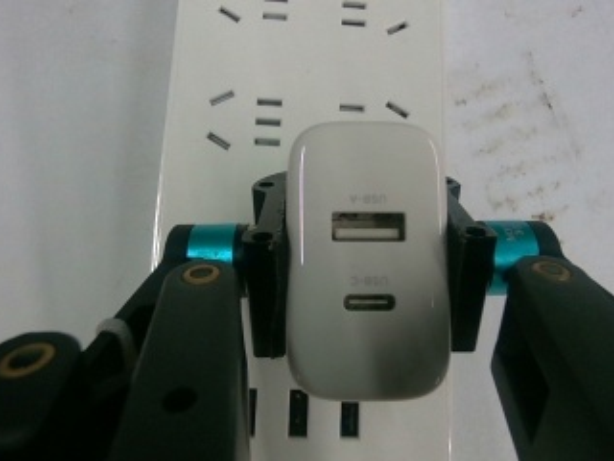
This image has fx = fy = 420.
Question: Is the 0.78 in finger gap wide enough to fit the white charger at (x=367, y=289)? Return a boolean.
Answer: false

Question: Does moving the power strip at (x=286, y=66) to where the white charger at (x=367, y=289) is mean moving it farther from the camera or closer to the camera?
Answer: closer

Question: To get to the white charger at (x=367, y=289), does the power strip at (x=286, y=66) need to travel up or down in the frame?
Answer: down

